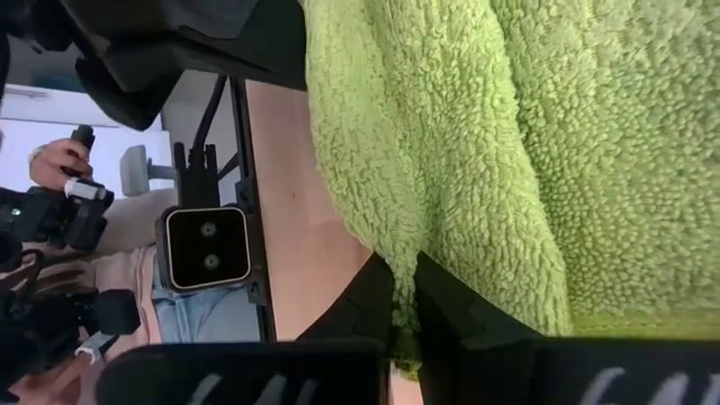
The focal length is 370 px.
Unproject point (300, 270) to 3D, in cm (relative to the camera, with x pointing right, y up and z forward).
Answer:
(-3.2, -3.5, 19.3)

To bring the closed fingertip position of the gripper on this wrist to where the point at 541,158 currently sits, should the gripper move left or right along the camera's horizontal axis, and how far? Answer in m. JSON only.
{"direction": "right", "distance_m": 0.037}

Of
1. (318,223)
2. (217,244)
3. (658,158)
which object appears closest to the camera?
(658,158)

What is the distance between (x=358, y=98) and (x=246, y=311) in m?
0.185

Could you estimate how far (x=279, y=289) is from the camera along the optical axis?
0.693ft

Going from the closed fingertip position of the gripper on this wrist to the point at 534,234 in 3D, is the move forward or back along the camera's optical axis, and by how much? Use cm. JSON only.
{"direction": "back", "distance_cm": 2.0}

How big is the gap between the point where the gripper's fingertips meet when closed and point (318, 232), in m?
0.078

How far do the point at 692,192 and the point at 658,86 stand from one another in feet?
0.081

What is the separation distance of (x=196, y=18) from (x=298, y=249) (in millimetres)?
124

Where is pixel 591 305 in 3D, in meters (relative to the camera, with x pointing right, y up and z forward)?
(0.058, -0.026, 0.091)

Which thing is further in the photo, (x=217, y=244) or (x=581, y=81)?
(x=217, y=244)

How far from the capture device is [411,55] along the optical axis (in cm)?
9.6

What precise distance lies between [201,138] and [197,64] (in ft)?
0.428

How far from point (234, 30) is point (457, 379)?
3.88 inches

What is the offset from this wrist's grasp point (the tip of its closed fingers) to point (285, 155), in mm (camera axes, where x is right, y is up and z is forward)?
(-53, 45, 92)

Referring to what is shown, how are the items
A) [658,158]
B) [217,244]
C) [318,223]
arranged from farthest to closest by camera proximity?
[217,244]
[318,223]
[658,158]

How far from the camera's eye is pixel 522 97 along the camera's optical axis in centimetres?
9.7

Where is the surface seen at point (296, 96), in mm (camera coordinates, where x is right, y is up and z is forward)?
(-34, 56, 189)

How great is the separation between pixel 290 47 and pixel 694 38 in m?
0.095

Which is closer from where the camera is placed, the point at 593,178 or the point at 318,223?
the point at 593,178

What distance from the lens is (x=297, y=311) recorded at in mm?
198

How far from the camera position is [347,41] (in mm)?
100

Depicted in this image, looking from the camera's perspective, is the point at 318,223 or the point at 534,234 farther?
the point at 318,223

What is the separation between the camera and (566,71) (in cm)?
9.1

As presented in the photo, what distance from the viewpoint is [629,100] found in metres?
0.084

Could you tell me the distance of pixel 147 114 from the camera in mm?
135

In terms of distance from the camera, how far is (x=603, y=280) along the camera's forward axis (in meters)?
0.089
